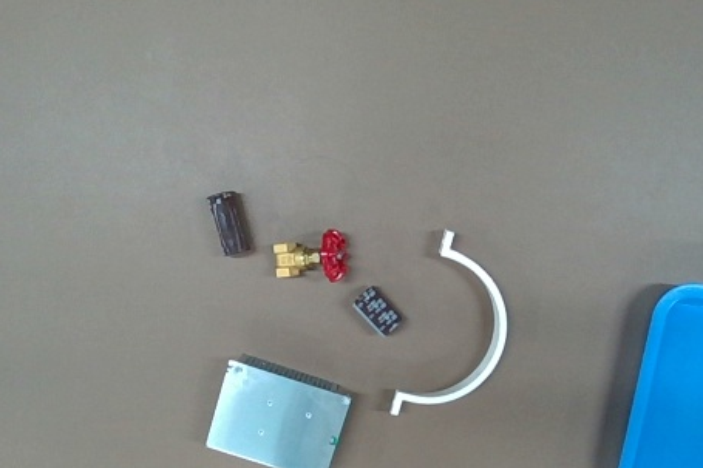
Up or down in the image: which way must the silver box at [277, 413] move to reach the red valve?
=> Up.
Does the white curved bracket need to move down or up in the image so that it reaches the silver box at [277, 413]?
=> Down.
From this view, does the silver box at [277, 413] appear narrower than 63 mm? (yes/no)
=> No.
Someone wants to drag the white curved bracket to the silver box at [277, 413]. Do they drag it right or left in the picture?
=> Left.
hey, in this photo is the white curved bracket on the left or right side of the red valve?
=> Right.
